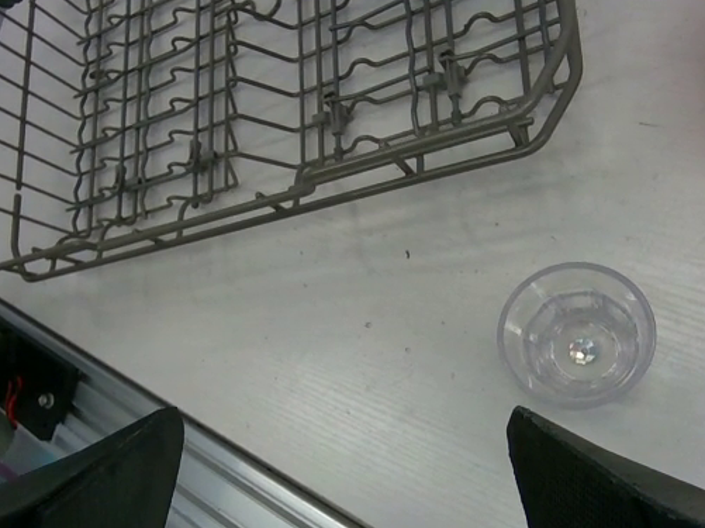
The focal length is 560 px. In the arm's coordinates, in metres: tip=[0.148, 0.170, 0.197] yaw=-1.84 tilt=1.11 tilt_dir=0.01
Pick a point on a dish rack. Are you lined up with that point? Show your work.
Dish rack: at (152, 120)
Spot straight below the gripper: (503, 415)
Gap right in the picture ≈ -0.284 m
Gap up in the picture ≈ 0.251 m
Picture right, in the arm's axes = (cos(yaw), sin(yaw)) = (cos(-1.84), sin(-1.84)) = (-0.266, -0.964)
Picture up, in the arm's axes = (-sin(yaw), cos(yaw)) = (0.964, -0.266)
Move = gap right · picture right + gap up · picture up = -0.284 · (-0.266, -0.964) + 0.251 · (0.964, -0.266) = (0.318, 0.207) m
Target = tip + move = (0.148, 0.170) + (0.318, 0.207) = (0.466, 0.377) m
Distance to move = √(0.318² + 0.207²) = 0.379 m
Lined up (within 0.02 m)? 0.379 ≥ 0.02, so no
